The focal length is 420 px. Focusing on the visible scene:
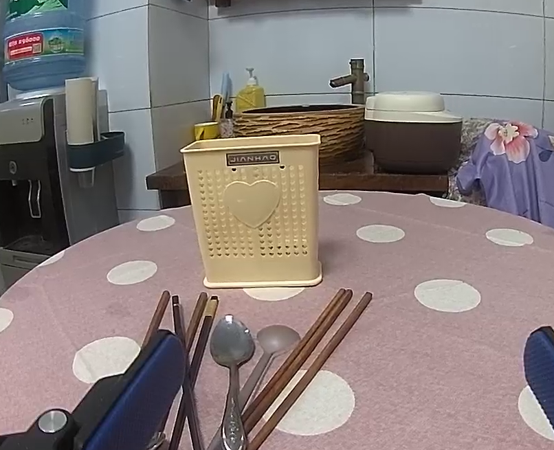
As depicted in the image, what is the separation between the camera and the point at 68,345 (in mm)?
369

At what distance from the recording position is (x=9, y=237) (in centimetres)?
110.2

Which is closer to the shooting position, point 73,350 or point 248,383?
point 248,383

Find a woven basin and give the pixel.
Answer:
[305,125]

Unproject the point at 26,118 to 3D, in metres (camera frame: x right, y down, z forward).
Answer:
(-0.652, -0.257, 0.919)

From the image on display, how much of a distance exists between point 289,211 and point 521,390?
11.10 inches

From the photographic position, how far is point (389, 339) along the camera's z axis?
0.348 m

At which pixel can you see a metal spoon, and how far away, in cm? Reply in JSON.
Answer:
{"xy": [231, 361], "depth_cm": 33.4}

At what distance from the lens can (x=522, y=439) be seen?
21.2cm

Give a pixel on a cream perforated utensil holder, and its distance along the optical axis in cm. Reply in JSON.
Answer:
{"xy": [255, 214], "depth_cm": 44.3}

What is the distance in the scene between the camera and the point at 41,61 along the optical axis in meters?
0.950

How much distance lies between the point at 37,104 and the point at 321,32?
0.928 metres

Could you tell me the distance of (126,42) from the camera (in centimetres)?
109.4

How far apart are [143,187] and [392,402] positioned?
109.1cm

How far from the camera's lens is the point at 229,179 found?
17.02 inches

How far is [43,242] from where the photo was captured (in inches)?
42.70

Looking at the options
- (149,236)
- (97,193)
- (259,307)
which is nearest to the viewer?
(259,307)

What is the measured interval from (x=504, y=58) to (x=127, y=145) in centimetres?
124.0

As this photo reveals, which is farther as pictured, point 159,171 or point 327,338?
point 159,171

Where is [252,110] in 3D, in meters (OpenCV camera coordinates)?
(-0.083, -0.357, 1.295)
